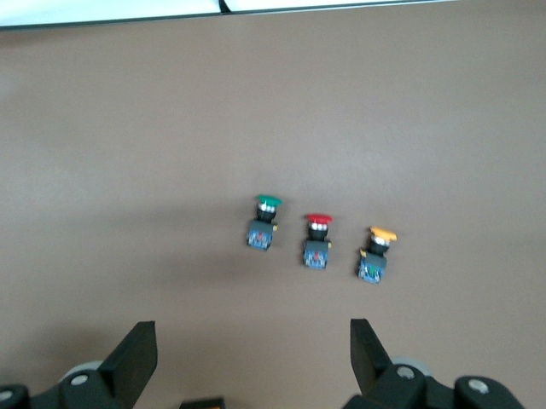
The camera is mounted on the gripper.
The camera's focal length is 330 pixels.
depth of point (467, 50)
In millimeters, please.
475 mm
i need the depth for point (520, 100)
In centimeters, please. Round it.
48 cm
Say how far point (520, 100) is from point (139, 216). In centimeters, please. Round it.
60 cm
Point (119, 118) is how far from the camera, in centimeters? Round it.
51 cm
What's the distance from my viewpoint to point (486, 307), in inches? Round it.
20 in
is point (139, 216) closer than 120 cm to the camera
Yes
